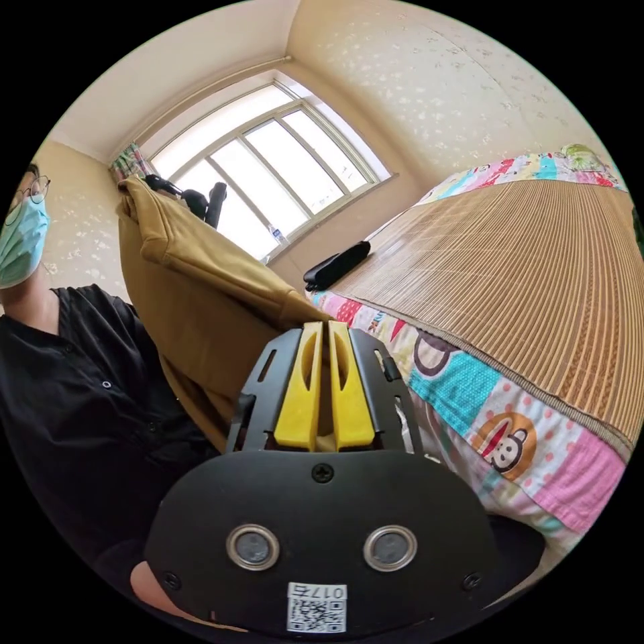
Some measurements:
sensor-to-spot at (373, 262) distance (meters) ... 0.8
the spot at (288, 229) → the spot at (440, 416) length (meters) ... 2.2
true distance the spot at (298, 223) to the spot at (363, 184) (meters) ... 1.0
